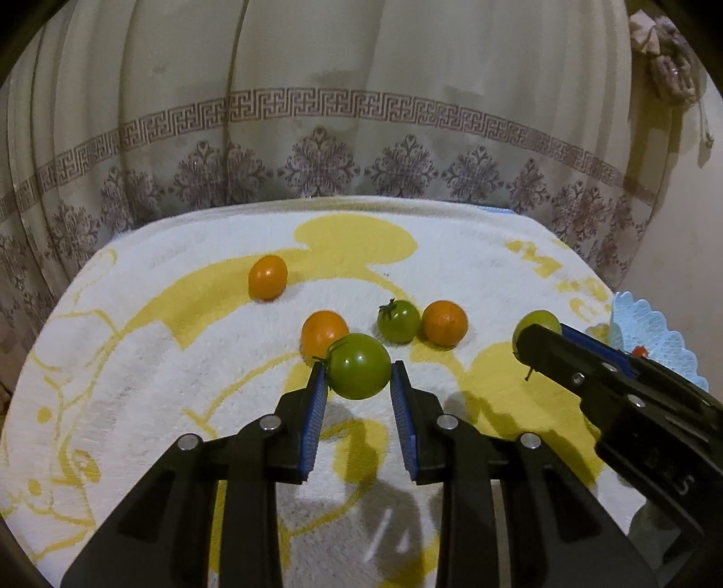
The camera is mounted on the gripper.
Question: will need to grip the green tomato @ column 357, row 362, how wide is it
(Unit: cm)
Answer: That'd be about 2.8 centimeters.

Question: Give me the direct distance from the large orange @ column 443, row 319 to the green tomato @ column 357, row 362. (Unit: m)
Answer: Around 0.124 meters.

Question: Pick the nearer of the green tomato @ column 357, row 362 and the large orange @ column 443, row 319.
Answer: Going with the green tomato.

